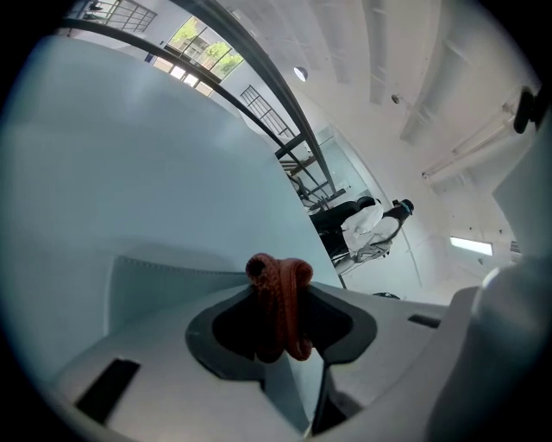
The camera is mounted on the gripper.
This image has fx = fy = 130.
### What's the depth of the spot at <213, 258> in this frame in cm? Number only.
11.9

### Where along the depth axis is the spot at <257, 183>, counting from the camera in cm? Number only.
29.5

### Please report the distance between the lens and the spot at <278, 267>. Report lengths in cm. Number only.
8.4

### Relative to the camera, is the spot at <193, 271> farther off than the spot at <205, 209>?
No

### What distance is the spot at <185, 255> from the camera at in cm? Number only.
9.8

